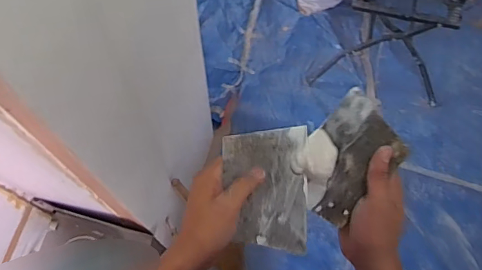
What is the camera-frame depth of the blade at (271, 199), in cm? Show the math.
Edges: (291, 126), (291, 253)
Physical size parallel to the image plane ~ 14.4 cm
Size in the image = 253 - 126 = 127 px
Focal length ~ 460 px
Distance from the camera = focal length * physical size / size in the image = 460 * 14.4 / 127 = 52.2 cm
